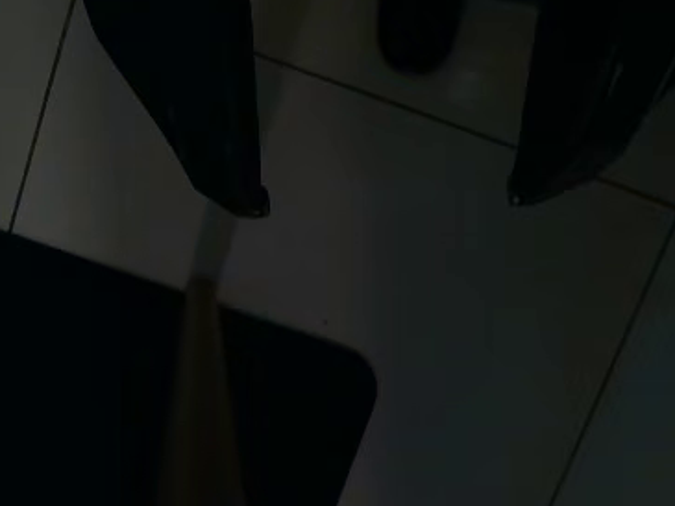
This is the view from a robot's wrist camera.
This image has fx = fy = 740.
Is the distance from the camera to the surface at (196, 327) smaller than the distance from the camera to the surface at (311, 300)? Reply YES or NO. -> YES
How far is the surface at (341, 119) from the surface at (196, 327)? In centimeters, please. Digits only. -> 23.6
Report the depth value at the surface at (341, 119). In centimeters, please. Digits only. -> 68.0
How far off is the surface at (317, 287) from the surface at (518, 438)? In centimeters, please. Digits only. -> 25.8
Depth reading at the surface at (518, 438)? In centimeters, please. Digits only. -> 73.6
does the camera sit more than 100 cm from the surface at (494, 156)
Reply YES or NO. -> NO
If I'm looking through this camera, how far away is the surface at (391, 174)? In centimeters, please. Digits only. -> 68.8
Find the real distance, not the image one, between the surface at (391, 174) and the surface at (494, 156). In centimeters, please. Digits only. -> 9.7
